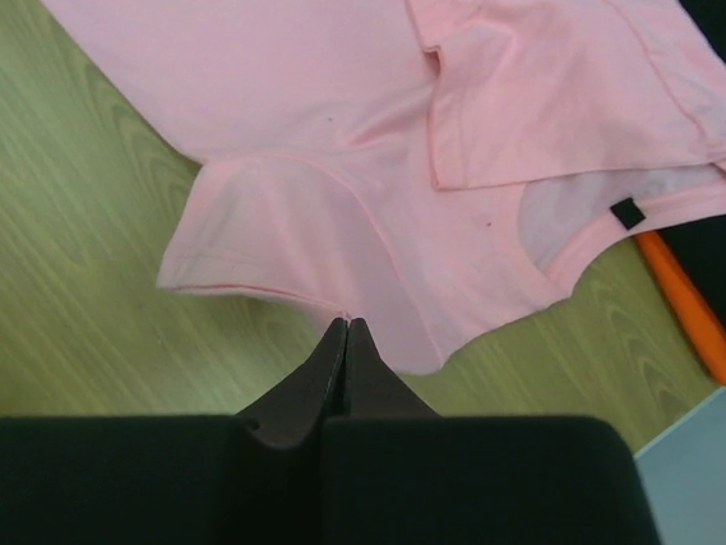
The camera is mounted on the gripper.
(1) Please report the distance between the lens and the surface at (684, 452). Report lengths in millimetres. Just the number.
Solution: 400
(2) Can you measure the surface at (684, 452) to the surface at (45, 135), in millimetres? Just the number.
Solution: 519
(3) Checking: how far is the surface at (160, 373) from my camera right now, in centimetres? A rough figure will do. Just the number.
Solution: 33
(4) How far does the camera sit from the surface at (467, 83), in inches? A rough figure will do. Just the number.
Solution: 14
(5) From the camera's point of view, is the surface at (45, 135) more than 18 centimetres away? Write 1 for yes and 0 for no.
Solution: 1
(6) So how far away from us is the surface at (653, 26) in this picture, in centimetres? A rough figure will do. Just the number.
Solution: 34
